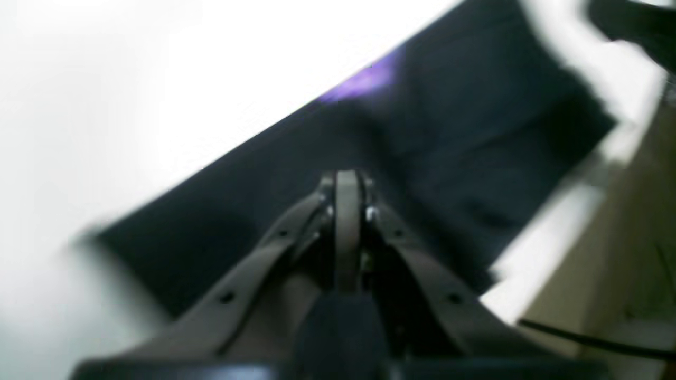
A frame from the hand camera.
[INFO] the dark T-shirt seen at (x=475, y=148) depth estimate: 26.1 centimeters
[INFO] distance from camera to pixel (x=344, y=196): 10.5 centimeters
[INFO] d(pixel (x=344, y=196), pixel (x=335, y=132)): 13.4 centimeters
